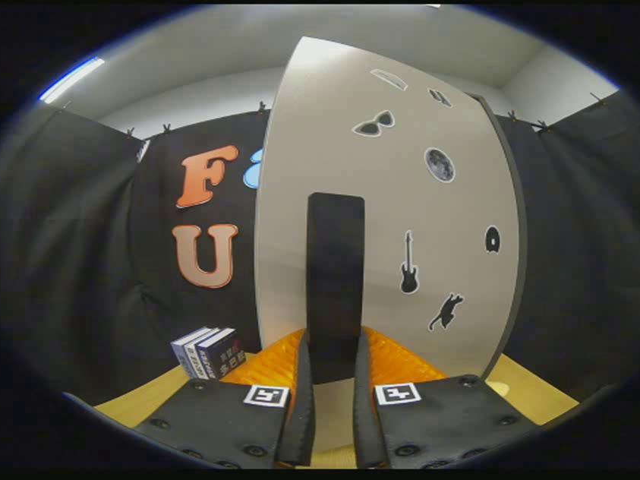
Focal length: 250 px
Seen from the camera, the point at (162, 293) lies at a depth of 35.6 inches.
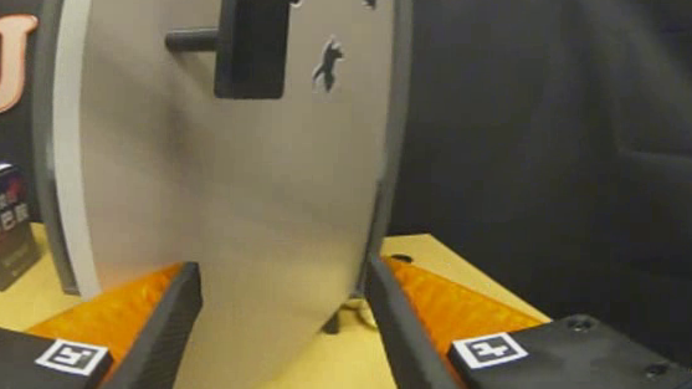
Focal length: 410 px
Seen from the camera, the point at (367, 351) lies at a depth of 19.3 inches.
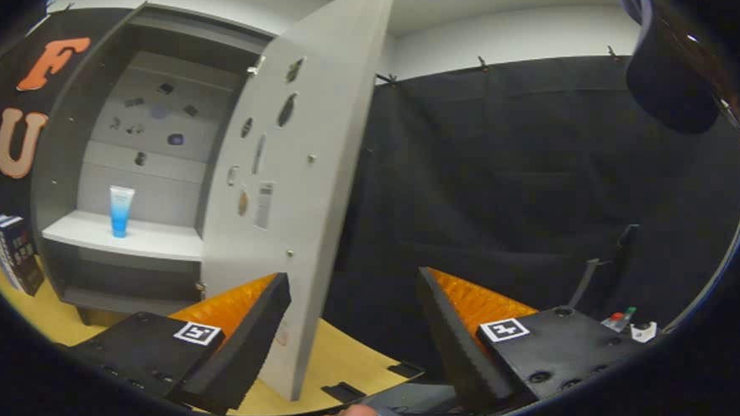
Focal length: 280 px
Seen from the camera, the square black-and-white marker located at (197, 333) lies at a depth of 2.7 inches.
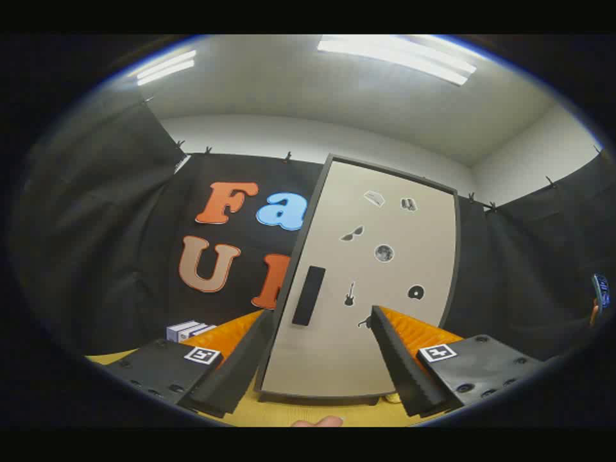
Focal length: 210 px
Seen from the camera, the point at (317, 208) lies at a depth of 17.9 inches.
